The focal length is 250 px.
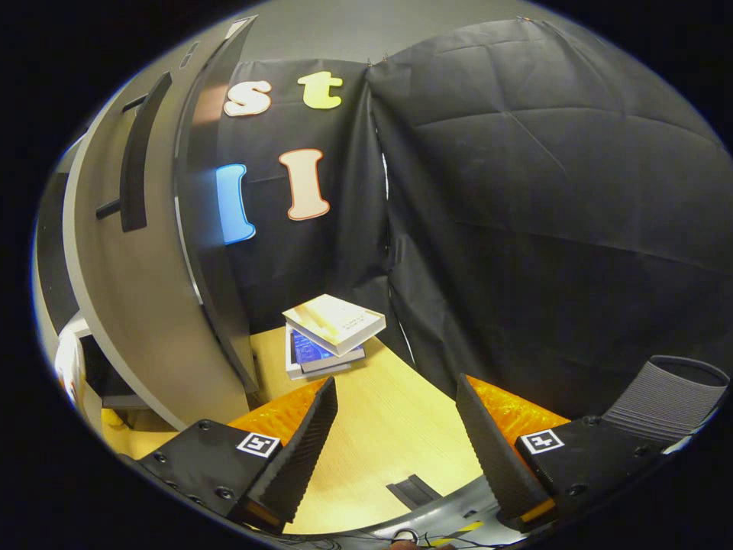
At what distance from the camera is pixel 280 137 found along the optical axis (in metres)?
0.68

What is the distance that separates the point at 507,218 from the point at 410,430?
57.8 cm

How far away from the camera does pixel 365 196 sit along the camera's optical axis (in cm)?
87.2

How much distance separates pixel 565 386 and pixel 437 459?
0.48 m

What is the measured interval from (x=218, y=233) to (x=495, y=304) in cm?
72.8

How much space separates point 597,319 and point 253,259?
97.6 centimetres

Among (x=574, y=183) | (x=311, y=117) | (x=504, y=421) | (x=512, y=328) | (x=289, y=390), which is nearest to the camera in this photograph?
(x=504, y=421)

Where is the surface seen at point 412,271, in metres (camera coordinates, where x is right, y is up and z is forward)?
(0.166, 0.014, 0.865)

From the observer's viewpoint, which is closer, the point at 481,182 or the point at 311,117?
the point at 481,182

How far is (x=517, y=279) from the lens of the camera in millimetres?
534

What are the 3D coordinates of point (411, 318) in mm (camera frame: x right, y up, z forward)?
(168, -184, 885)

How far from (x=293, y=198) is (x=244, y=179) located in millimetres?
188

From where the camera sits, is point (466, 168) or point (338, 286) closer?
point (466, 168)

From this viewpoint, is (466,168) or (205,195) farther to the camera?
(466,168)

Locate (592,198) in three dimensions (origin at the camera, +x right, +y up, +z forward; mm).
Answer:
(456, 189, 312)

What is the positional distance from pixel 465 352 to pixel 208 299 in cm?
78.6

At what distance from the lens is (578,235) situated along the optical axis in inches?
14.46

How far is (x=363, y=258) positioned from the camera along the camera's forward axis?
91.3 cm

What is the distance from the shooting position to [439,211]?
68.6 centimetres

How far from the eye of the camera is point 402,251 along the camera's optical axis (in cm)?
87.8

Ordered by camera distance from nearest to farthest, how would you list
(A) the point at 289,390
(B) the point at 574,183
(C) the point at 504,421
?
(C) the point at 504,421 < (B) the point at 574,183 < (A) the point at 289,390

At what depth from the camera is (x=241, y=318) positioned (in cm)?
49.6

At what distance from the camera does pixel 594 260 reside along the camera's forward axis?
348mm
